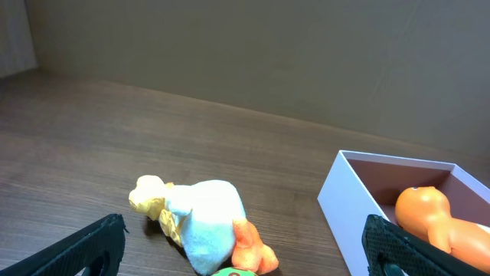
[request] how far the orange elephant toy at x=254, y=257 from gripper fingers
[reply] About 168 mm
[request] how far the orange duck toy at x=460, y=237 from gripper fingers
[reply] About 320 mm
